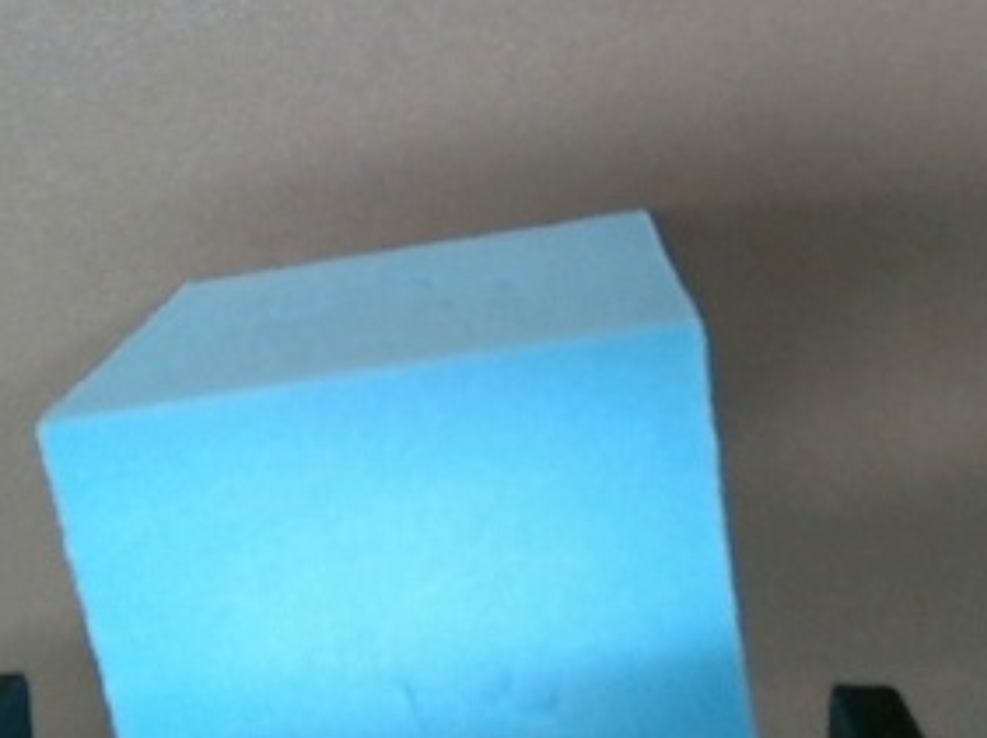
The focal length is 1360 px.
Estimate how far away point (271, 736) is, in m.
0.120
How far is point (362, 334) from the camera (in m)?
0.131
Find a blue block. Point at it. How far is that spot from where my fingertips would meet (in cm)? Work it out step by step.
Where the fingertips would meet: at (441, 711), depth: about 16.4 cm
Blue block: at (418, 603), depth: about 11.9 cm
Forward = object depth - fingertip depth = 11.9 - 16.4 = -4.5 cm
Right of the fingertips: about 0.1 cm
Down from the fingertips: about -2.6 cm
Straight-line distance = sqrt(forward^2 + right^2 + down^2) = sqrt((-4.5)^2 + 0.1^2 + (-2.6)^2) = 5.2 cm
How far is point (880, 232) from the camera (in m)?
0.180
